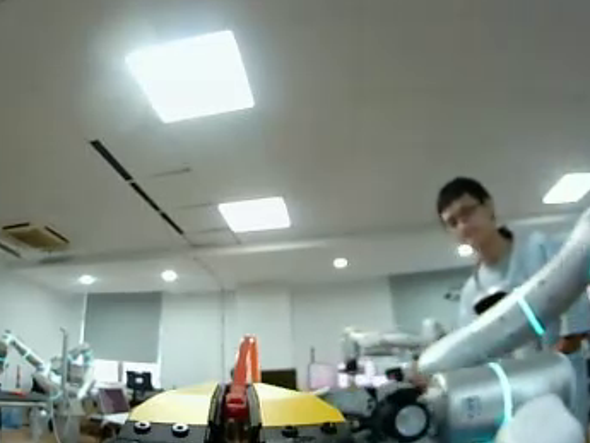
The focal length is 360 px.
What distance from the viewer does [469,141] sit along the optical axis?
268.0 centimetres

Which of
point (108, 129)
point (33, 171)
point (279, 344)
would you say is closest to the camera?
point (108, 129)

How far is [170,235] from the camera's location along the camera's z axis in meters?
3.796

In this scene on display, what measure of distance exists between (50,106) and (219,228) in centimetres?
220.9

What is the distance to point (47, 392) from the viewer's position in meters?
2.126

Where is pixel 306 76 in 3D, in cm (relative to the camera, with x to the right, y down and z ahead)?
(8.8, -84.2, 199.1)

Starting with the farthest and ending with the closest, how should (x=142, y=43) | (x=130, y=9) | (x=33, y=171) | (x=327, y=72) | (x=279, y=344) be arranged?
(x=279, y=344) → (x=33, y=171) → (x=327, y=72) → (x=142, y=43) → (x=130, y=9)

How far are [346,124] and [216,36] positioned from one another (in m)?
1.130

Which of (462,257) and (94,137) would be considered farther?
(462,257)

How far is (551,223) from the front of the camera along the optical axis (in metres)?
4.201

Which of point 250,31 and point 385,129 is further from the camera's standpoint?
point 385,129

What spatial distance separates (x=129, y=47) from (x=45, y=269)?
4001 mm

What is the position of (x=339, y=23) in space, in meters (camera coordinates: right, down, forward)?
(0.258, -1.012, 1.656)

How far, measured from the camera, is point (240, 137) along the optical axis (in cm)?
243.7

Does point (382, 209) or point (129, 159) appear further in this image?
point (382, 209)

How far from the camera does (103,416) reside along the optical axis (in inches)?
77.57

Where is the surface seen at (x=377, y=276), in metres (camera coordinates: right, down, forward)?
(1.249, 0.812, 5.336)

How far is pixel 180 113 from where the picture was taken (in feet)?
6.633

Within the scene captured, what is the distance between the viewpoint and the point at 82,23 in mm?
1366

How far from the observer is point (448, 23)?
64.82 inches

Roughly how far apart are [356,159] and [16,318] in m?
5.052

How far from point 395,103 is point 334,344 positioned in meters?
3.653

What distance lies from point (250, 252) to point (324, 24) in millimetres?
2941
